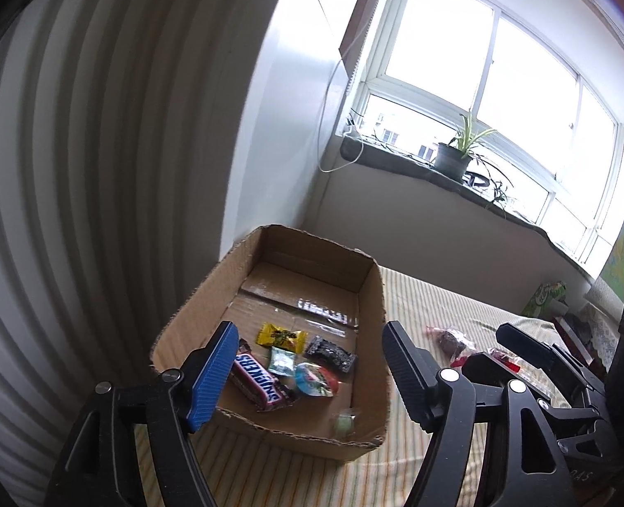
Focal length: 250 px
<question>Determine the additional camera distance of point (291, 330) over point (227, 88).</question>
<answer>4.2 inches.</answer>
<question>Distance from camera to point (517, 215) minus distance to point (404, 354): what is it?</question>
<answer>24.9 inches.</answer>
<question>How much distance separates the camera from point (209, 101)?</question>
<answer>6.5 inches.</answer>
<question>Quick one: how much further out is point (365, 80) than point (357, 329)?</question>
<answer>35.9 inches.</answer>
